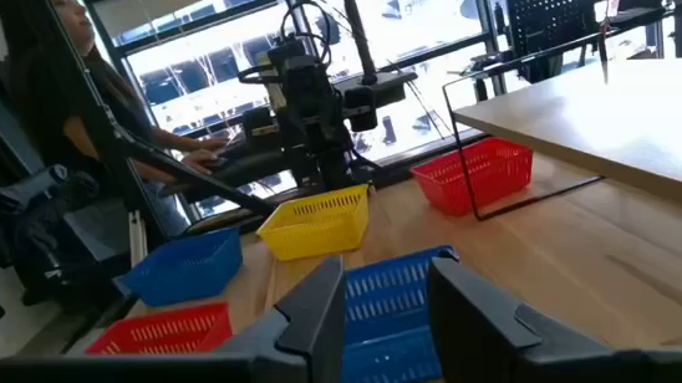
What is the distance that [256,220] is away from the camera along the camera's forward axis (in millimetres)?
760

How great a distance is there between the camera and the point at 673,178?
192 millimetres

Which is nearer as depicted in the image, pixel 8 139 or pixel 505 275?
pixel 505 275

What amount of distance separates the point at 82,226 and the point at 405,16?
3.137 metres

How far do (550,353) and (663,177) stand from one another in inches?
7.66

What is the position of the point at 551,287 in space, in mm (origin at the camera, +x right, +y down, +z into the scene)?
(194, 89, 364)

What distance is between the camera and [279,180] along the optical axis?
1.165 metres

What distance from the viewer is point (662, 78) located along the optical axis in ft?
1.161

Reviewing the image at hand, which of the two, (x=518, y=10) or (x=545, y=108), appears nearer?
(x=545, y=108)

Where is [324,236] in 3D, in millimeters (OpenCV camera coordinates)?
(-23, 64, 567)

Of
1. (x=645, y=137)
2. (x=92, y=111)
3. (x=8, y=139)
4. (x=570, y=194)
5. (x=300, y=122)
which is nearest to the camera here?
(x=645, y=137)

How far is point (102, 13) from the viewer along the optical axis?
3204 millimetres

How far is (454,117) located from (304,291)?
443 mm

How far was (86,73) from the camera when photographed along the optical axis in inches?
26.08

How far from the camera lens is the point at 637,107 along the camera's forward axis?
0.303 metres

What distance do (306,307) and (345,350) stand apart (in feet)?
0.821

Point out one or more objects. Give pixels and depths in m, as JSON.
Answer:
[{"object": "person", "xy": [50, 51], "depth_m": 0.635}]

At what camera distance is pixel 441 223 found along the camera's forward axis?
547 mm
